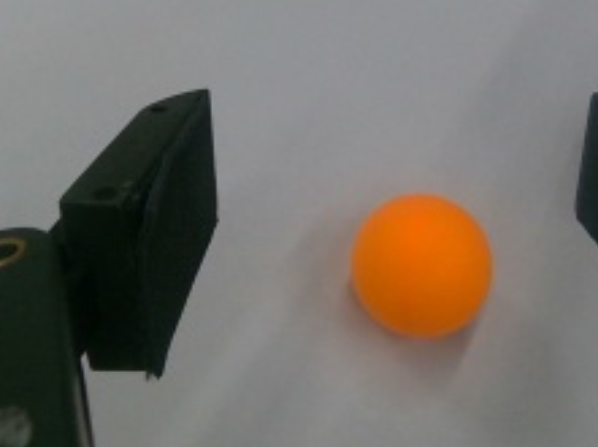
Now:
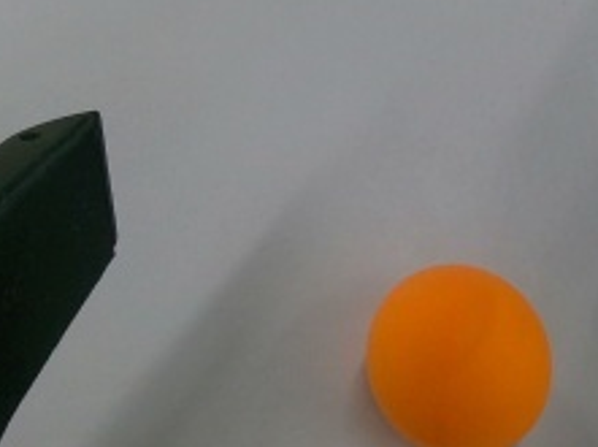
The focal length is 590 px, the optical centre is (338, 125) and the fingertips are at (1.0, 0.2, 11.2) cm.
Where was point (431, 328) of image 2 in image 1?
[400, 240]
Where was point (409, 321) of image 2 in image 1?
[384, 236]
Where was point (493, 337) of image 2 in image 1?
[447, 244]
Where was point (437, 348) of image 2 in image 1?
[404, 253]
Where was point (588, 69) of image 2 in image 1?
[537, 51]
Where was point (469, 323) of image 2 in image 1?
[430, 238]
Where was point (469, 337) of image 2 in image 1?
[430, 248]
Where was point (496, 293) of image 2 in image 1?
[452, 216]
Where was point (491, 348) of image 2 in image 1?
[444, 252]
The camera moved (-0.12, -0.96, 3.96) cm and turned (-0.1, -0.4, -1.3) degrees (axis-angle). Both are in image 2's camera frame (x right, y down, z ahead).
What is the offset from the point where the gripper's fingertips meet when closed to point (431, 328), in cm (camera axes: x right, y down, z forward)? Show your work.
In image 1: (400, 240)
Lens distortion: small
Without the rotation = (400, 240) rotated by (0.1, 0.4, 1.3) degrees = (402, 240)
Parallax in y = 240 − 328 = -88 px
Pixels from centre = 240 − 125 = 115 px
Depth = (focal length × move down − pixels from centre × move ahead) / parallax = (590 × (-0.96) − 115 × 3.96) / (-88) = (-566.4 − 455.4) / (-88) = -1021.8 / (-88) = 11.6 cm
Right of the camera = (x − centre x) × depth / focal length = (431 − 338) × 11.6 / 590 = 1.8 cm
Down from the camera = (y − centre y) × depth / focal length = (328 − 125) × 11.6 / 590 = 4.0 cm
From the fingertips = (right, down, depth) − fingertips = (1.8, 4.0, 11.6) − (1.0, 0.2, 11.2) = (0.8, 3.8, 0.4) cm
Between the fingers? no
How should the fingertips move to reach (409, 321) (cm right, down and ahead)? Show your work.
In image 1: (384, 236)
Lens distortion: small
Without the rotation = (384, 236) rotated by (0.1, 0.4, 1.3) degrees = (386, 236)
Parallax in y = 236 − 321 = -85 px
Pixels from centre = 236 − 125 = 111 px
Depth = (focal length × move down − pixels from centre × move ahead) / parallax = (590 × (-0.96) − 111 × 3.96) / (-85) = (-566.4 − 439.56) / (-85) = -1005.96 / (-85) = 11.8 cm
Right of the camera = (x − centre x) × depth / focal length = (409 − 338) × 11.8 / 590 = 1.4 cm
Down from the camera = (y − centre y) × depth / focal length = (321 − 125) × 11.8 / 590 = 3.9 cm
From the fingertips = (right, down, depth) − fingertips = (1.4, 3.9, 11.8) − (1.0, 0.2, 11.2) = (0.4, 3.7, 0.6) cm
Between the fingers? no
